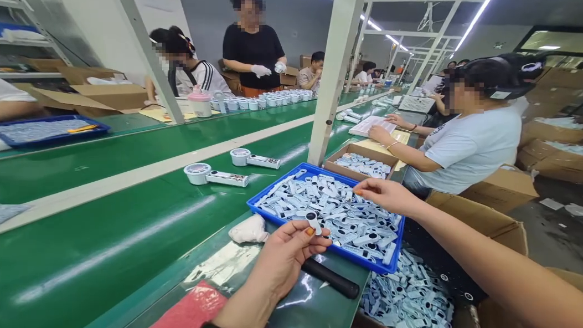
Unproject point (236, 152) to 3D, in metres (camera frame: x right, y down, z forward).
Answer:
(-0.167, -0.049, 0.584)

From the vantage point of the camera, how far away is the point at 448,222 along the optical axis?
0.231 metres

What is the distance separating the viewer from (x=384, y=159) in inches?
22.86

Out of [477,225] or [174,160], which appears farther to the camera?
[477,225]

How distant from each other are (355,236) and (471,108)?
74.8 centimetres

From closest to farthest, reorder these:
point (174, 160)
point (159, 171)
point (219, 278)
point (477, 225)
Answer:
point (219, 278) → point (159, 171) → point (174, 160) → point (477, 225)

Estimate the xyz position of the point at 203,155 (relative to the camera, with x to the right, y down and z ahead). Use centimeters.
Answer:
(-29.6, -3.9, 65.3)

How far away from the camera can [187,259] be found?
333 millimetres

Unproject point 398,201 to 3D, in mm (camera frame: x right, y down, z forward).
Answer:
(179, 84, 271)

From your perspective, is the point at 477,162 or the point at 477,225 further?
the point at 477,225

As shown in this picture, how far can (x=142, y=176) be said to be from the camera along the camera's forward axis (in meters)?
0.533

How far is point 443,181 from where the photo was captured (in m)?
0.734

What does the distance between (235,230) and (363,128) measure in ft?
2.812

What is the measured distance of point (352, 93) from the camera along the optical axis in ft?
7.731

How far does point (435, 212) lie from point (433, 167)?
18.14 inches

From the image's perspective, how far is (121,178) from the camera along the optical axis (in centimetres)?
51.9

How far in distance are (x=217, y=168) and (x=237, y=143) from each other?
175 millimetres

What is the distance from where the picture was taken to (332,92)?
36.3 centimetres

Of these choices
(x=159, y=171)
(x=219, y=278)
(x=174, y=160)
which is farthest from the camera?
(x=174, y=160)

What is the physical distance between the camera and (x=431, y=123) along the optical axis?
1.966 metres

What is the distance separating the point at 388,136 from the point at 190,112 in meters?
1.006

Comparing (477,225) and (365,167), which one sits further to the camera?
(477,225)

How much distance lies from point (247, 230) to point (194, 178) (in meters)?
0.274
